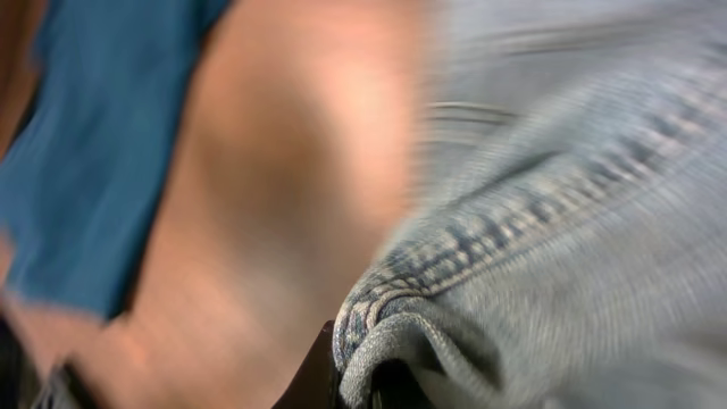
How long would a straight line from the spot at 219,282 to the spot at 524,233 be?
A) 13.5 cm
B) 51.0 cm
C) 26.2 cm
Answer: C
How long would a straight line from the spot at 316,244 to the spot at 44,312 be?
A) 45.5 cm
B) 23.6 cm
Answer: A
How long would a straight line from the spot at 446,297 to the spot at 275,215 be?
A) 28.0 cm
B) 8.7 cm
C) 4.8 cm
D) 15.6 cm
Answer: D
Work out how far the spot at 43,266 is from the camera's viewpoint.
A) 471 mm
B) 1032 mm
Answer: A
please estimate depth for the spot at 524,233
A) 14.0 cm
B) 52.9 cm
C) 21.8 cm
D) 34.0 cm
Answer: C
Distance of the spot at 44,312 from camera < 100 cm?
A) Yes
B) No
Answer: A
